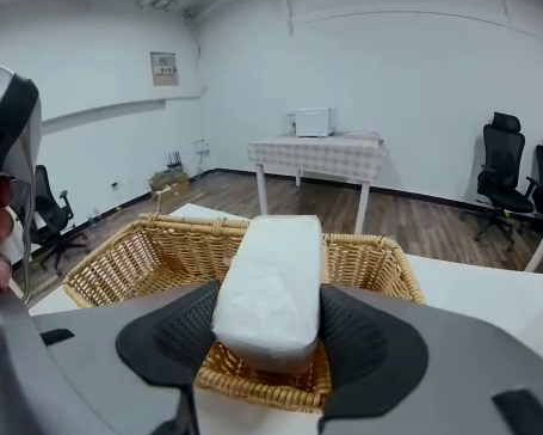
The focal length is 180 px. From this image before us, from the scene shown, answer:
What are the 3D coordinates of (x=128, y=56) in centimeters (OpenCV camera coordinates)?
(-190.7, -205.3, 141.5)

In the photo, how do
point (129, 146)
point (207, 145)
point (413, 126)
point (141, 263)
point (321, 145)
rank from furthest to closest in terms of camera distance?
point (207, 145), point (129, 146), point (413, 126), point (321, 145), point (141, 263)

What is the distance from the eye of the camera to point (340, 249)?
0.576 ft

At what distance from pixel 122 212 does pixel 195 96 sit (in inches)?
86.52

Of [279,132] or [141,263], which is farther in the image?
[279,132]

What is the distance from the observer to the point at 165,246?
0.718 feet

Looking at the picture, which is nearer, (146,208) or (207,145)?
(146,208)

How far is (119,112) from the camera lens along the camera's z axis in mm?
1697

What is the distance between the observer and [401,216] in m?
1.55

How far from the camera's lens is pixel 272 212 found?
1.87m

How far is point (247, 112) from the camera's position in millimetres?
2363

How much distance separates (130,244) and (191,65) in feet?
11.31

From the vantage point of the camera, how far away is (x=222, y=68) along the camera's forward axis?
85.61 inches

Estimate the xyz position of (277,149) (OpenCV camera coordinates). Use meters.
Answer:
(0.047, -0.514, 1.310)

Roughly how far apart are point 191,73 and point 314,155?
2.77 meters

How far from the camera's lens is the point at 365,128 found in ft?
5.68

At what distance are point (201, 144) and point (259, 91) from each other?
145.9cm
